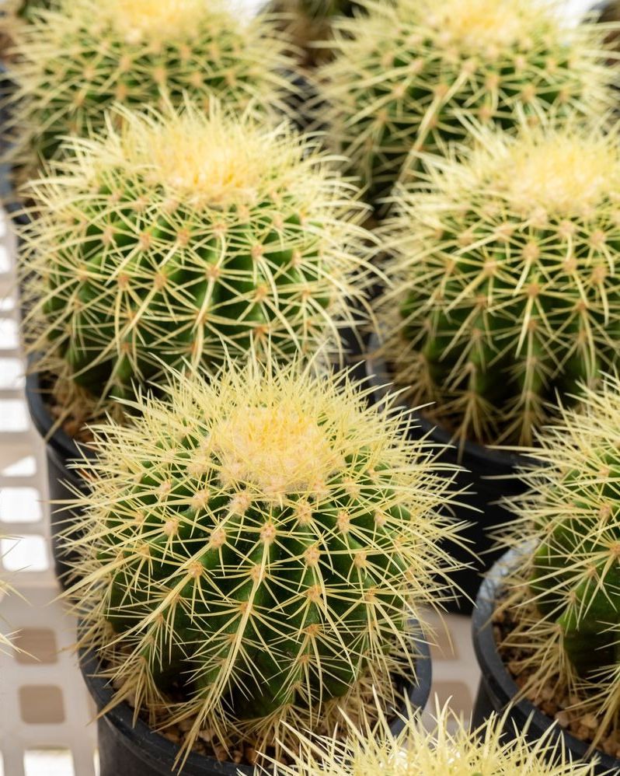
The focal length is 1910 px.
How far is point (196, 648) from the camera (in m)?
0.657
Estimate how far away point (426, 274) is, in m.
0.810
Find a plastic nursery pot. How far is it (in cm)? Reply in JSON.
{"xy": [475, 477], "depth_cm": 80.8}
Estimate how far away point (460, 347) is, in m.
0.806
